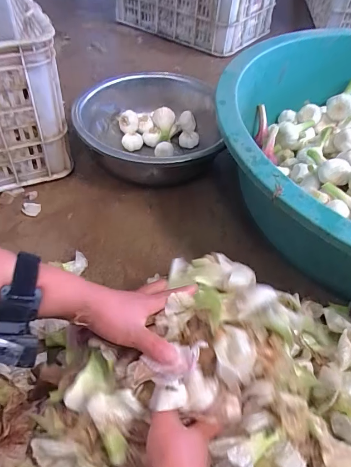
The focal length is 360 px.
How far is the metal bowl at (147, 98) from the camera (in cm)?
81.2
